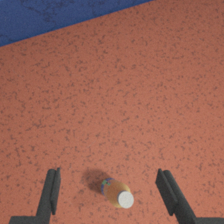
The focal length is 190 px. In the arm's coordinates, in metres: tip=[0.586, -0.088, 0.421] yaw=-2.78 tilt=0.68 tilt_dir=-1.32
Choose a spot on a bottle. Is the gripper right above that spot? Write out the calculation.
Bottle: pixel (116, 193)
Spot straight below the gripper: (79, 161)
Gap right in the picture ≈ 0.071 m
Gap up in the picture ≈ -0.059 m
Picture right, in the arm's axes = (cos(yaw), sin(yaw)) = (cos(-2.78), sin(-2.78)) = (-0.935, -0.354)
Picture up, in the arm's axes = (-sin(yaw), cos(yaw)) = (0.354, -0.935)
Move = gap right × picture right + gap up × picture up = 0.071 × (-0.935, -0.354) + (-0.059) × (0.354, -0.935) = (-0.087, 0.030) m
Goal = tip + move = (0.586, -0.088) + (-0.087, 0.030) = (0.499, -0.058) m
Distance to move = √((-0.087)² + 0.030²) = 0.092 m
Lined up (within 0.02 m)? 0.092 ≥ 0.02, so no
